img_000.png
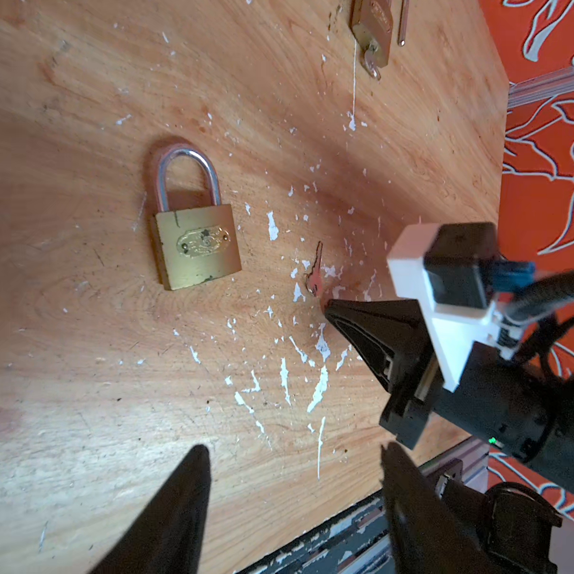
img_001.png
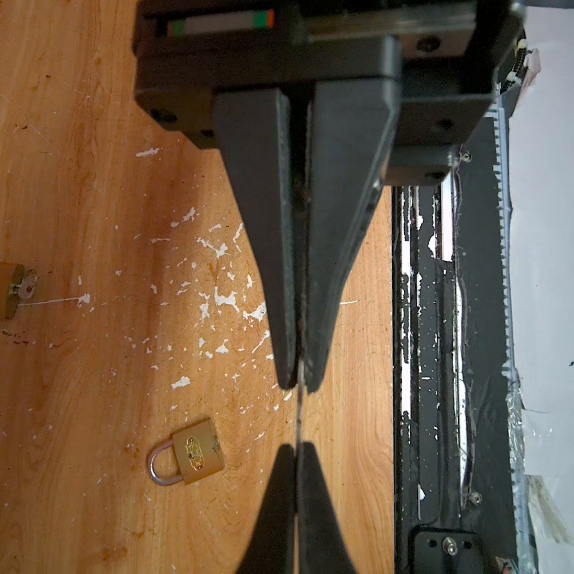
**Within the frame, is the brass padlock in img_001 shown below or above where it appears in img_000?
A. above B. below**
B

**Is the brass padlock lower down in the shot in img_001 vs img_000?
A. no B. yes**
B

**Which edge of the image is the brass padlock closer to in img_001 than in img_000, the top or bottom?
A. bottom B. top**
A

